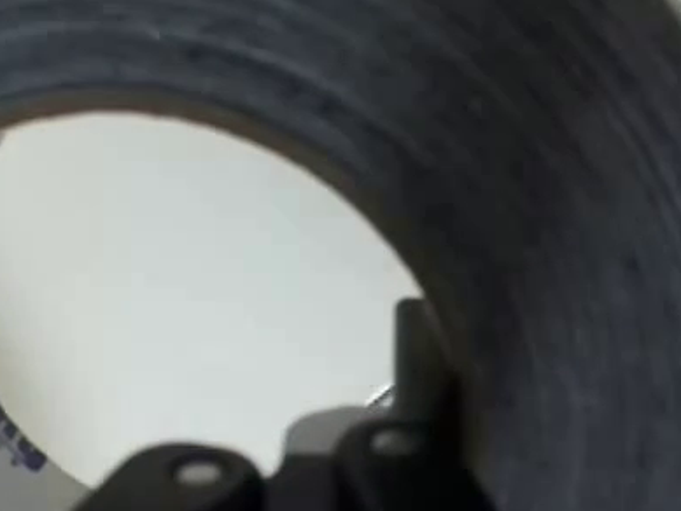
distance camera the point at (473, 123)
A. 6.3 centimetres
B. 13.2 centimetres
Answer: B
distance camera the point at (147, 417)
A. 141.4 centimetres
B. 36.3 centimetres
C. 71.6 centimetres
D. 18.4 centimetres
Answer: B
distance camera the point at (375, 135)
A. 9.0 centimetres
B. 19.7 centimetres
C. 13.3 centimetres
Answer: C
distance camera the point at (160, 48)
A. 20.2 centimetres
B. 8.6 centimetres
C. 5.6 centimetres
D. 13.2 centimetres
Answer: D
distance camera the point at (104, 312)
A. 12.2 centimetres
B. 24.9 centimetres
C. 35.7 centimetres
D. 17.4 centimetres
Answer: C
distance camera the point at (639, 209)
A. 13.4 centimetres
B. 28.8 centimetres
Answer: A
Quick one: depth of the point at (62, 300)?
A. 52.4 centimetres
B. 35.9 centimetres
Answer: B
